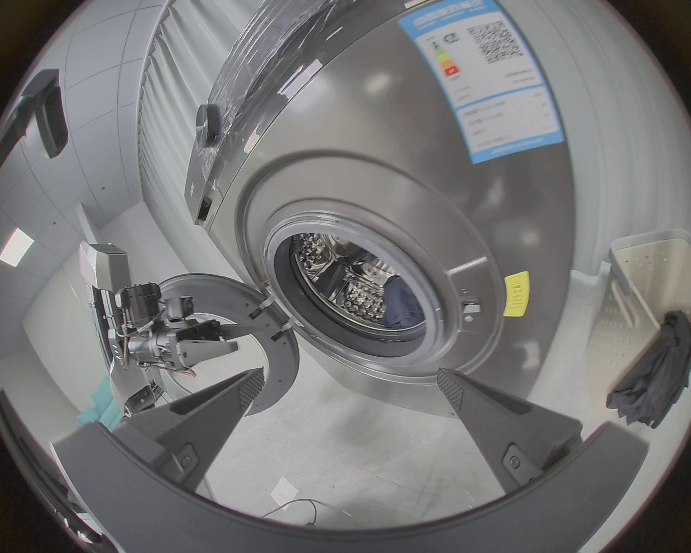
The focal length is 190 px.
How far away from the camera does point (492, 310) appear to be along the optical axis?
0.525 feet

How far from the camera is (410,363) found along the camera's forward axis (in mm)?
304

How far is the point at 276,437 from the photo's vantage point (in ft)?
1.976

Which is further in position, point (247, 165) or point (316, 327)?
point (316, 327)

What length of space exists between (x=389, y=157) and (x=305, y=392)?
914 mm

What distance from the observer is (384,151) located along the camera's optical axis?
0.122 m

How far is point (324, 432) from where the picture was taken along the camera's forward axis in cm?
55.3

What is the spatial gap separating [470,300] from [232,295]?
419 millimetres

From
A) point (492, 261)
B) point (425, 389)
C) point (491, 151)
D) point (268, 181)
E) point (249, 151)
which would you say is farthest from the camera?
point (425, 389)

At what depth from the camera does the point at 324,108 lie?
0.377 ft

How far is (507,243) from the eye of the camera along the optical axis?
0.379 feet

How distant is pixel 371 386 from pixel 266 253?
1.496ft

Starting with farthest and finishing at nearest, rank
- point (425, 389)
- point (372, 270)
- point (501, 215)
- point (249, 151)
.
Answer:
1. point (372, 270)
2. point (425, 389)
3. point (249, 151)
4. point (501, 215)

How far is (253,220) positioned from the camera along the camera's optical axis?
10.84 inches

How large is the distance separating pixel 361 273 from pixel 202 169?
55.2cm

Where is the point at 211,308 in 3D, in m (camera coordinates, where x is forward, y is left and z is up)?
(0.354, 0.295, -0.070)

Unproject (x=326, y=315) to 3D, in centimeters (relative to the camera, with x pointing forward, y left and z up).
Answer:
(46.0, 4.7, -9.7)

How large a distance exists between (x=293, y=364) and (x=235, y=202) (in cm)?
39.9

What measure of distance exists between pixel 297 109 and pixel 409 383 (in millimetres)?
472

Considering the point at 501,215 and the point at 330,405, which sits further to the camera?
the point at 330,405

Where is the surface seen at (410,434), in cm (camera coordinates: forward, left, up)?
(42.8, -19.1, -46.4)

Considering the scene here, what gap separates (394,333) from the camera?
0.391m

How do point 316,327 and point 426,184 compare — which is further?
point 316,327
